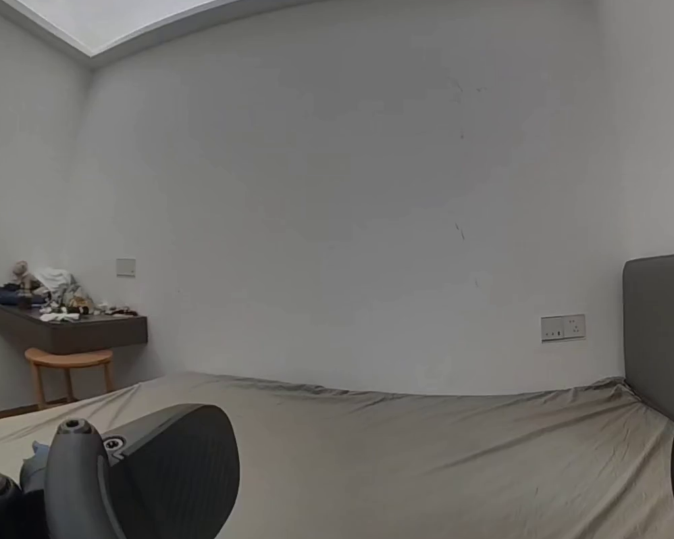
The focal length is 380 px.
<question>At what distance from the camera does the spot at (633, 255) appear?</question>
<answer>approx. 113.5 cm</answer>
